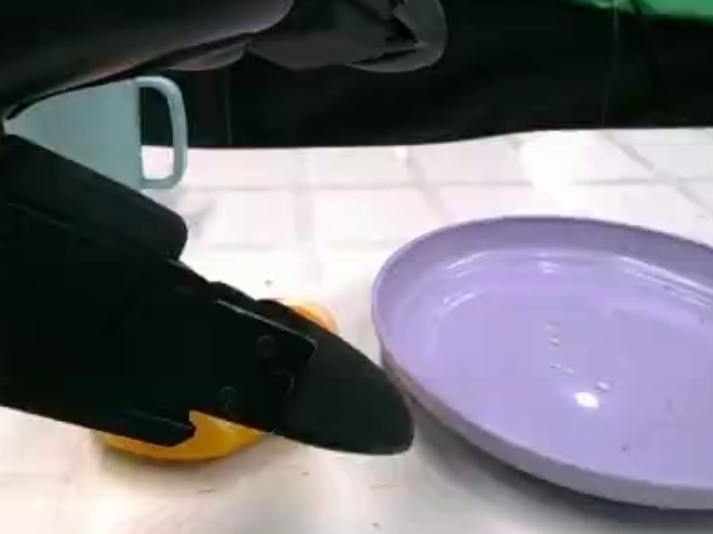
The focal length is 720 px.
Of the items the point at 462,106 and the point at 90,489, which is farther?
the point at 462,106

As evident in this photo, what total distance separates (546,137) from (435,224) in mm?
209

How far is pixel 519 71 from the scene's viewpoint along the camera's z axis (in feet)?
2.461

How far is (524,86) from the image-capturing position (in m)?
0.756

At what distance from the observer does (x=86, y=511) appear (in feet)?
0.784

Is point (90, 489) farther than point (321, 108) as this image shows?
No

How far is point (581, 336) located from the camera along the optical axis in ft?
1.094

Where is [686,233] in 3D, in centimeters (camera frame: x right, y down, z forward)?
(20.1, -2.1, 45.0)

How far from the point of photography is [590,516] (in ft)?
0.819

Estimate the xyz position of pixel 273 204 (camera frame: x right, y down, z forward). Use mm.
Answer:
(-54, -41, 462)

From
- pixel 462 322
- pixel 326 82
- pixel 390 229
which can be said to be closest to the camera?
pixel 462 322

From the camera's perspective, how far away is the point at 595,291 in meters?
0.361

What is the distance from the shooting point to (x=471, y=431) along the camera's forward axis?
0.250 m

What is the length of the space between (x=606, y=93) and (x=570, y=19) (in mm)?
90

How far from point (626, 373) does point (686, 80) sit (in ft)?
1.838

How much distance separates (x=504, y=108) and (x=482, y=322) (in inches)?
18.86

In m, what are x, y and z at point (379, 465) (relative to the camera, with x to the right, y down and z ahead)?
(0.008, 0.071, 0.265)

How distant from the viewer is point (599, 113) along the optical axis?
0.771m

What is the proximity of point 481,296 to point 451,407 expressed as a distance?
0.342 feet

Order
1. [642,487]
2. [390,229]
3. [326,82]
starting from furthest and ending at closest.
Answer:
1. [326,82]
2. [390,229]
3. [642,487]

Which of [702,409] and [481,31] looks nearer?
[702,409]

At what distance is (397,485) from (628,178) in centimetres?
35.3

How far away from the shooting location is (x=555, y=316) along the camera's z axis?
0.343 metres
